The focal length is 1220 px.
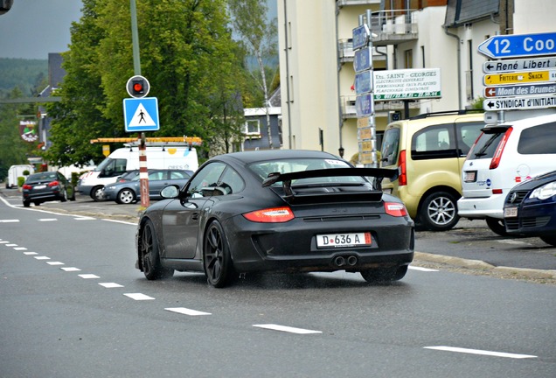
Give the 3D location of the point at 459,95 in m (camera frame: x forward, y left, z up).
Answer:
(50.47, -7.50, 3.85)

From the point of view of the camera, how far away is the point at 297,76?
72.7m

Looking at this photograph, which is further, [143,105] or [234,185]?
[143,105]

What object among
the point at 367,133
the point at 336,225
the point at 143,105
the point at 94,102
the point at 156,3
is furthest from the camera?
the point at 94,102

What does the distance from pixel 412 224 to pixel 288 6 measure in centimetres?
6352

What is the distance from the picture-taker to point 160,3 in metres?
65.6

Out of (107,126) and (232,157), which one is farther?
(107,126)

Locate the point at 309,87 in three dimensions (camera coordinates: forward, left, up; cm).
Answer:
(7250, -184, 605)

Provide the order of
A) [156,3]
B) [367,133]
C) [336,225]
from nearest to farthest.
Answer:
[336,225]
[367,133]
[156,3]

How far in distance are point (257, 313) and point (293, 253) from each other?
1579 millimetres

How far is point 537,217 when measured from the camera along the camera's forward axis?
50.9 ft

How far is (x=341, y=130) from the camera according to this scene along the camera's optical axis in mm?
69688

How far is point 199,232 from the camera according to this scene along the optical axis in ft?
41.1

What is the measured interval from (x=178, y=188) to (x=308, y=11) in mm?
60340

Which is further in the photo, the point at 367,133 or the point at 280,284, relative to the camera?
the point at 367,133

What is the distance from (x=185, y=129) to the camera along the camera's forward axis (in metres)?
67.6

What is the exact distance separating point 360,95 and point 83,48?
57.9m

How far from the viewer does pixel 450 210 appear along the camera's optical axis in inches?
830

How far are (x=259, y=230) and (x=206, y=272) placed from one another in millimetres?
1204

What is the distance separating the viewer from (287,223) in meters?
11.4

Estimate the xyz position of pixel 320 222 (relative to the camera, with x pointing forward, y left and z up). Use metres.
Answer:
(11.48, -0.40, -0.32)

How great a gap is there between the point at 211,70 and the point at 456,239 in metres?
50.2

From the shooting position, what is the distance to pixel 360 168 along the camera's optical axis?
467 inches
